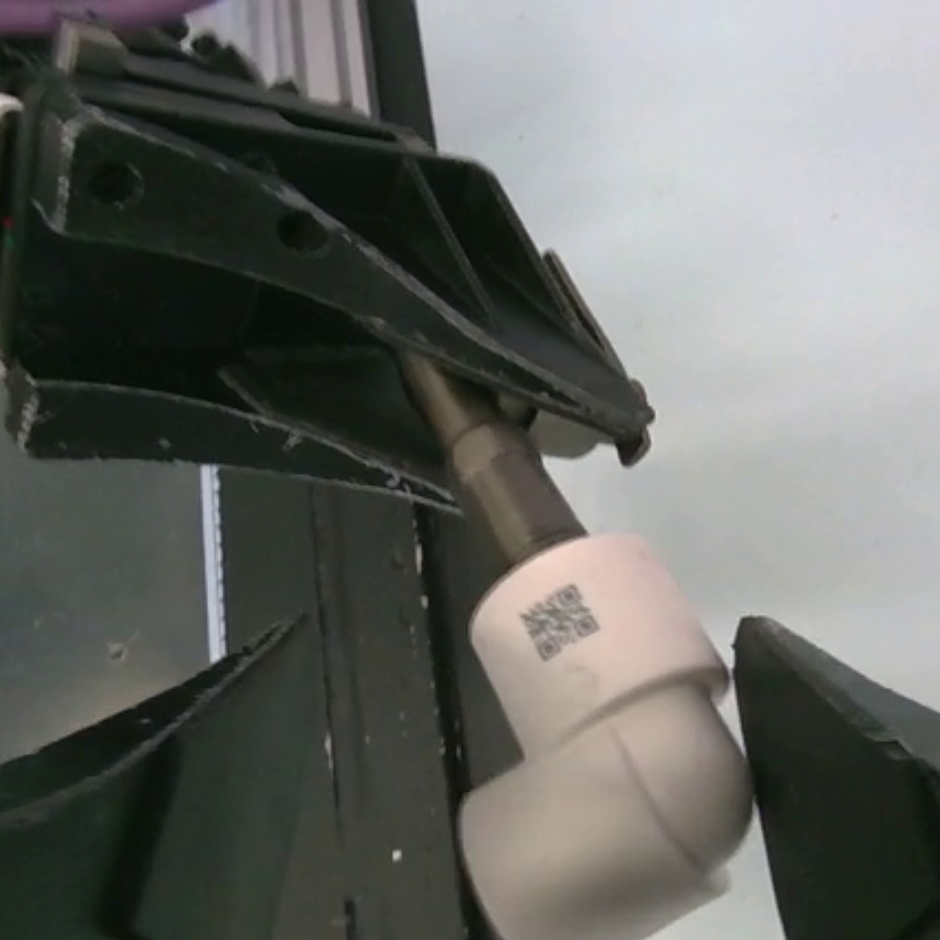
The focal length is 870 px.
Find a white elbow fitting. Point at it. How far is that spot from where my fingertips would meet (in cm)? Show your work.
Where the fingertips would meet: at (528, 632), depth ≈ 14.9 cm
White elbow fitting: at (610, 832), depth ≈ 12.2 cm
Ahead = object depth - fingertip depth = 12.2 - 14.9 = -2.7 cm
Right of the fingertips ≈ 1.2 cm
Down from the fingertips ≈ 2.6 cm
Straight-line distance = √(ahead² + right² + down²) = √((-2.7)² + 1.2² + 2.6²) = 3.9 cm
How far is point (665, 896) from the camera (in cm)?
12.4
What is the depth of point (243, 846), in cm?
10.9
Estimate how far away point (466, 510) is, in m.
0.17
